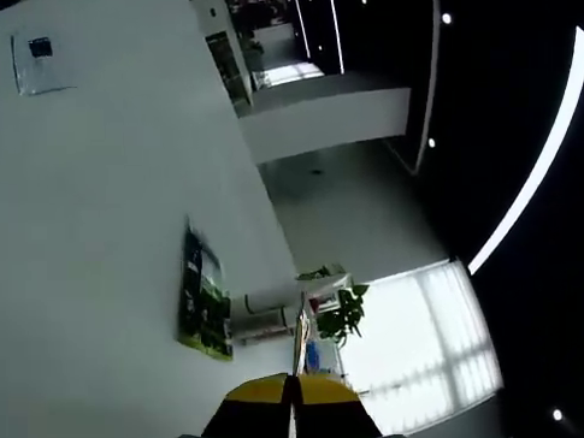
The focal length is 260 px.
<question>For this image, determine the depth of point (113, 161). [cm]</question>
<answer>~17.3 cm</answer>
<question>So how far away from us is point (272, 331) in this picture? [cm]</question>
<answer>~32.8 cm</answer>
<question>How far away from the viewer does point (270, 179) sit? [cm]</question>
<answer>~361.7 cm</answer>
<question>the camera and point (388, 134) less than 200 cm apart? (yes/no)</question>
<answer>No</answer>
<question>Can you tell me which is farther away, point (247, 377) or point (113, 160)?</question>
<answer>Point (247, 377)</answer>
